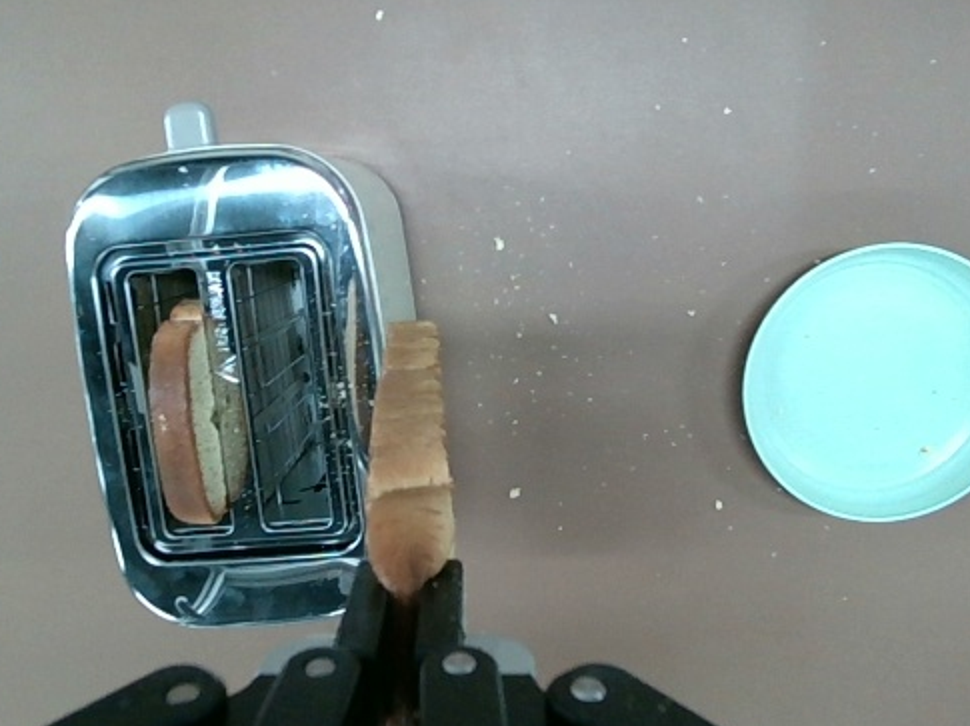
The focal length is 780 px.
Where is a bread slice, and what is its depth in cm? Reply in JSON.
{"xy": [195, 403], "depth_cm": 35.7}
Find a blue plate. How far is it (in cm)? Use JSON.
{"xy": [887, 377], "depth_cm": 54.4}
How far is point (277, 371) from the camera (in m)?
0.409
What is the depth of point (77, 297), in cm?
38.0
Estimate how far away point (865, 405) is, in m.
0.547
